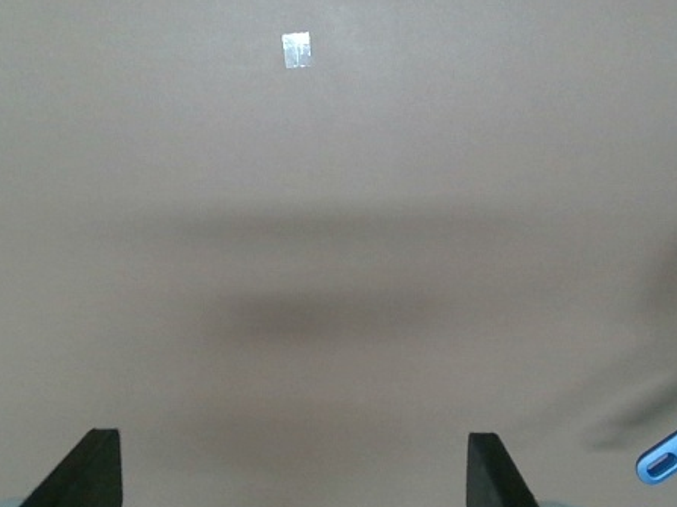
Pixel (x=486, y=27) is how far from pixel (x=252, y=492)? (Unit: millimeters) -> 519
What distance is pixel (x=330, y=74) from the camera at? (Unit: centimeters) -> 52.4
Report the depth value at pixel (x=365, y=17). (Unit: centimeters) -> 51.2
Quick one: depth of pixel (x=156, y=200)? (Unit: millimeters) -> 551
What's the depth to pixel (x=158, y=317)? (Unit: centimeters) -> 58.0
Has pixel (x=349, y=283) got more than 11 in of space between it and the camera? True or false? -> True.
